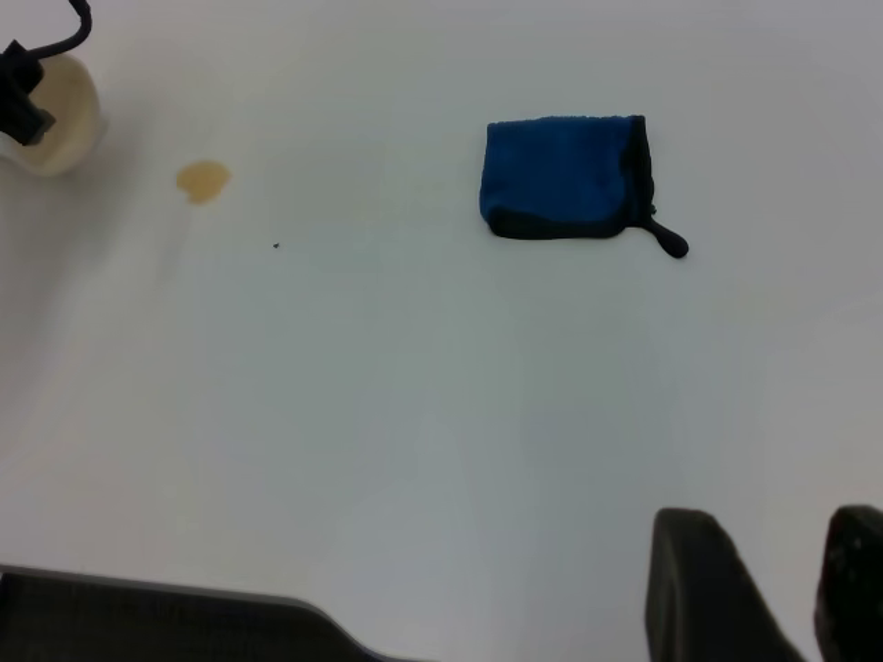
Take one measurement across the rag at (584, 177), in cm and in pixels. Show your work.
True span ≈ 12.6 cm
Endpoints: (483, 166), (653, 186)
Span in the image = √((653 − 483)² + (186 − 166)²) = 171 px
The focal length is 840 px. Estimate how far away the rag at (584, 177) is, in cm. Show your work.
Depth = focal length × true span ÷ span in the image = 840 × 12.6 ÷ 171 = 61.9 cm
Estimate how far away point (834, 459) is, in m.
0.506
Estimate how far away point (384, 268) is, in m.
0.590
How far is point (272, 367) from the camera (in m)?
0.547
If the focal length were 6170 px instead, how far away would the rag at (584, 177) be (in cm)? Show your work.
Depth = focal length × true span ÷ span in the image = 6170 × 12.6 ÷ 171 = 454.6 cm
